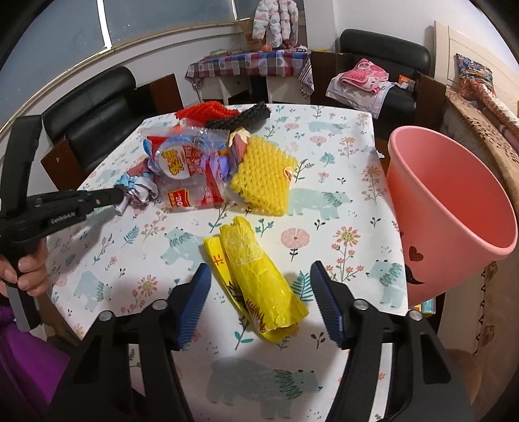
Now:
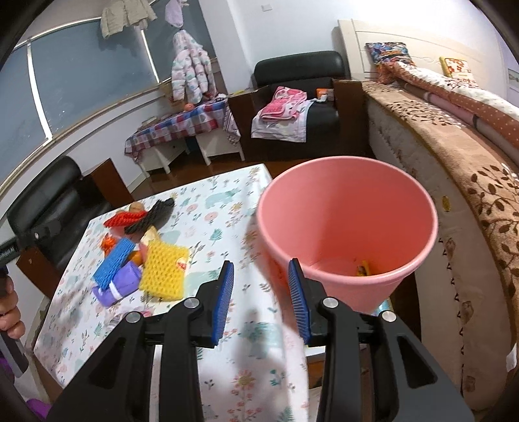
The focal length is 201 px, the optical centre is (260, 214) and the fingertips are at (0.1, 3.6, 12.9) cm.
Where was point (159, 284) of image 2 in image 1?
[261, 185]
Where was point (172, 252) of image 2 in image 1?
[279, 157]
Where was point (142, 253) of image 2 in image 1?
[237, 148]
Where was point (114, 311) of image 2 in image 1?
[166, 214]
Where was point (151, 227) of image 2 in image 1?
[242, 129]
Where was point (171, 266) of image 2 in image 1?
[278, 172]
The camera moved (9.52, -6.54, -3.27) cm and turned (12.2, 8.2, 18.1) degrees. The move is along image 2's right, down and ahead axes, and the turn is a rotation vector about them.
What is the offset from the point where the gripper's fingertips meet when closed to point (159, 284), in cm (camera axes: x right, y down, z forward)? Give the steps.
Same point in image 1: (261, 185)
Lens distortion: too large to triangulate
Depth ≈ 20.6 cm
Right of the camera ≈ -12.1 cm
Down from the camera ≈ 8.3 cm
From the fingertips = (right, down, depth) - fingertips = (-12.1, 8.3, 20.6) - (0.1, 3.6, 12.9) = (-12.2, 4.7, 7.7) cm
Is that point where the fingertips would close? no
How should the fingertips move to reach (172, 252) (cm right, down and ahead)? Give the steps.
Same point in image 1: (279, 157)
Lens distortion: too large to triangulate
Depth ≈ 24.5 cm
Right of the camera ≈ -11.8 cm
Down from the camera ≈ 5.1 cm
From the fingertips = (right, down, depth) - fingertips = (-11.8, 5.1, 24.5) - (0.1, 3.6, 12.9) = (-11.9, 1.5, 11.6) cm
Is that point where the fingertips would close? no
